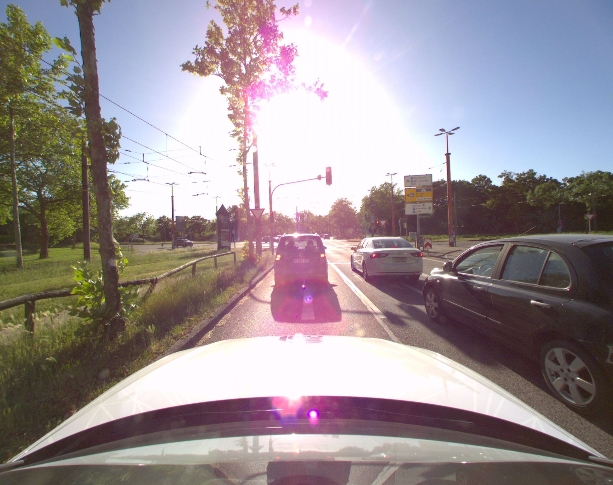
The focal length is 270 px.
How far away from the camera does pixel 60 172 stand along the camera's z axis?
2270 centimetres

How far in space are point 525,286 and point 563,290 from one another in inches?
16.3

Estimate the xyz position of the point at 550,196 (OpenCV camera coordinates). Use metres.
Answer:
(38.74, -7.26, 43.55)

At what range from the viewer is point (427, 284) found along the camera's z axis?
17.0ft

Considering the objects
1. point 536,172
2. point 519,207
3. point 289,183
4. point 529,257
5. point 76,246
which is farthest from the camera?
point 536,172

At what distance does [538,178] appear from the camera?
6201 centimetres

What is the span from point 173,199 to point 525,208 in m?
75.2

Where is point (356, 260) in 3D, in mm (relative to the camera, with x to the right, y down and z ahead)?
(1966, 714, 10716)

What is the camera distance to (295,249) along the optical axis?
9.79 metres

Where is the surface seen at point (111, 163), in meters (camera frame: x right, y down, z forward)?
(-2.81, -1.12, 3.69)

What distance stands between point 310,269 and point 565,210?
73856mm

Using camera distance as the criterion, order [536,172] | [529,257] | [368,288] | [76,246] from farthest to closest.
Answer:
[536,172] > [76,246] > [368,288] > [529,257]

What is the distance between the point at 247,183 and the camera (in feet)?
40.5

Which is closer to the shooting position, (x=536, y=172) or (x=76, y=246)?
(x=76, y=246)

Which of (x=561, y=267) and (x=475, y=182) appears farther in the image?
(x=475, y=182)

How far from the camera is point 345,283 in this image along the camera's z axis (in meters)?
8.44

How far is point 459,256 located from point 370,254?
168 inches

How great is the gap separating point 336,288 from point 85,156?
627 centimetres

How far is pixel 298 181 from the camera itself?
1761 cm

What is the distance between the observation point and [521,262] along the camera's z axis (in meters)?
3.24

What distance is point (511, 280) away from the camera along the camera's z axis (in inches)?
123

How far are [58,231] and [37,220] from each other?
5.18 m

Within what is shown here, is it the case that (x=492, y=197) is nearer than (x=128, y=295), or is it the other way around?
(x=128, y=295)
